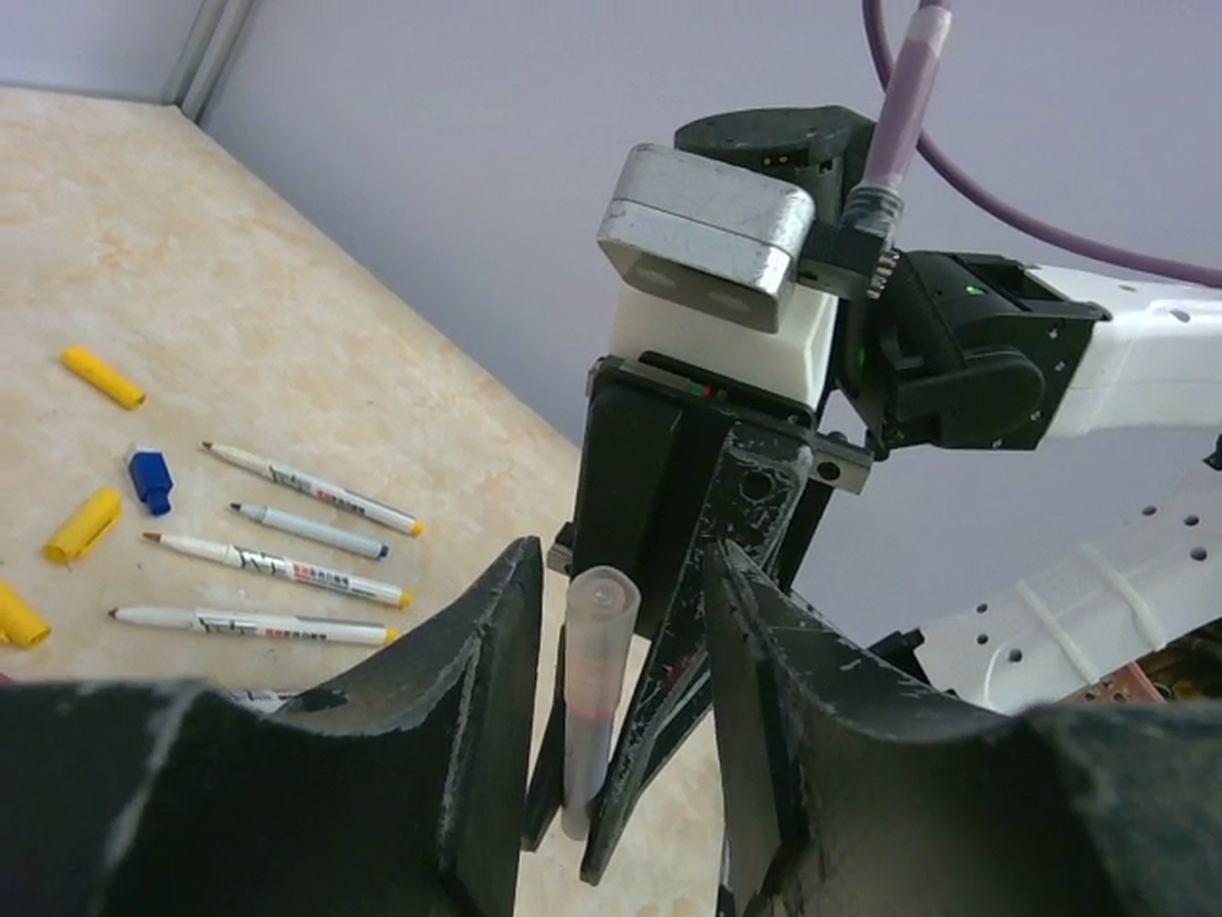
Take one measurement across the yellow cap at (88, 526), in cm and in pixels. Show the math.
Real size ~ 4.0 cm
Opposite edges: (53, 561), (120, 495)
Size in pixels = sqrt((120 - 53)**2 + (561 - 495)**2) = 94 px
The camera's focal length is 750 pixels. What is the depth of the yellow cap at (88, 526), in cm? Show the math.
Distance = focal length * real size / size in pixels = 750 * 4.0 / 94 = 31.9 cm
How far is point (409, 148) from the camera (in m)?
0.700
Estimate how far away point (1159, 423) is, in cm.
30.7
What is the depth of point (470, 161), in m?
0.693
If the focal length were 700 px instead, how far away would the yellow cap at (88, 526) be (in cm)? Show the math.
Distance = focal length * real size / size in pixels = 700 * 4.0 / 94 = 29.8 cm
